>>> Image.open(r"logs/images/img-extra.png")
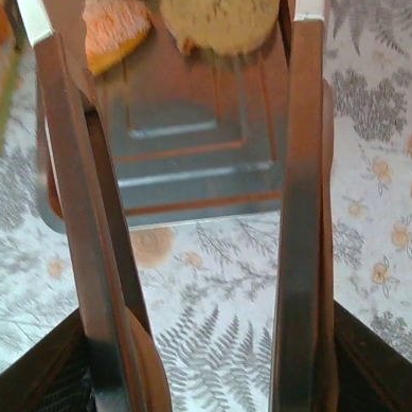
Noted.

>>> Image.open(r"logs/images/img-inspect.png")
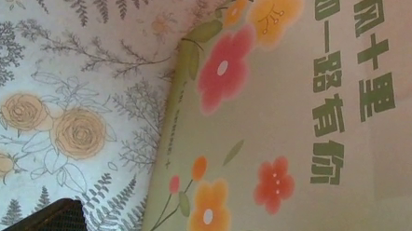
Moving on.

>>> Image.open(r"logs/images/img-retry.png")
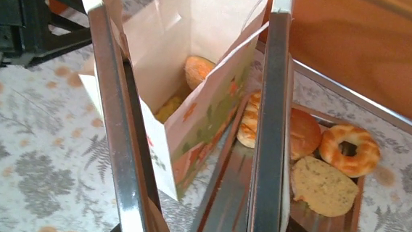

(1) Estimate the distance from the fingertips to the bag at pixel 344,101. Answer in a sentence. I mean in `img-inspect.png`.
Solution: The bag at pixel 344,101 is 9.0 cm away.
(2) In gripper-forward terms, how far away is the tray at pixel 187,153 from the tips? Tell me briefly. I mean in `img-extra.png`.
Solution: About 27.4 cm, forward only.
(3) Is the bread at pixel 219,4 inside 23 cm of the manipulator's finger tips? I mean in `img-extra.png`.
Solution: no
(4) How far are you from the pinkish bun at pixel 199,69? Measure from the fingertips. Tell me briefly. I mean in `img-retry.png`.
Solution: Around 39.7 cm to the pinkish bun at pixel 199,69.
